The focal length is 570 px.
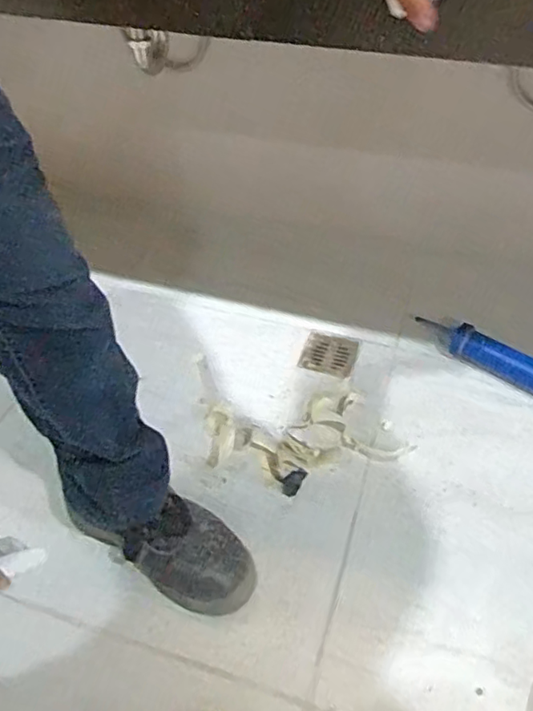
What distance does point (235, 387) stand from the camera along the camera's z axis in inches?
40.59

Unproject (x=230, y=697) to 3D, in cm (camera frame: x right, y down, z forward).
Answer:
(-4.0, 38.9, 68.9)

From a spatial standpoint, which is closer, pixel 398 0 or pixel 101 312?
pixel 398 0

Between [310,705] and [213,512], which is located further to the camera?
[213,512]

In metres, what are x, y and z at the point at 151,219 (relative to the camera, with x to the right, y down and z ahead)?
(-0.289, -0.345, 1.416)

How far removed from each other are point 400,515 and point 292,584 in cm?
18.7

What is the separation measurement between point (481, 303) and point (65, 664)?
1005mm

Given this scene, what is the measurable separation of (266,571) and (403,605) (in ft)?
0.600

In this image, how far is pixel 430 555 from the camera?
2.623 feet

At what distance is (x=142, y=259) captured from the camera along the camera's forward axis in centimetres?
137.9

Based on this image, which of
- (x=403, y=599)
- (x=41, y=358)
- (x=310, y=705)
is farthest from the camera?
(x=403, y=599)

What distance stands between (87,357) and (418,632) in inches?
20.55

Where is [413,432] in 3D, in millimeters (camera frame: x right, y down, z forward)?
(244, 124, 940)

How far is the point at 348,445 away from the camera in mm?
925

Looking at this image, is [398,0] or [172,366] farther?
[172,366]

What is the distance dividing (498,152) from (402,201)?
0.230 m

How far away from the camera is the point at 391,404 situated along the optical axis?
3.242 feet

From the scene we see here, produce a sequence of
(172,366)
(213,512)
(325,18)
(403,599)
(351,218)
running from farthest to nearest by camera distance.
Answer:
1. (351,218)
2. (172,366)
3. (213,512)
4. (403,599)
5. (325,18)

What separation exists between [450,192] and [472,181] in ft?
0.173

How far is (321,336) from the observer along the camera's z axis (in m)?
1.118

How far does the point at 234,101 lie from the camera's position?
4.578 feet

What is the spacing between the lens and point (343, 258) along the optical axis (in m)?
1.336

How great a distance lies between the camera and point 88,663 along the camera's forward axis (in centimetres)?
74.4
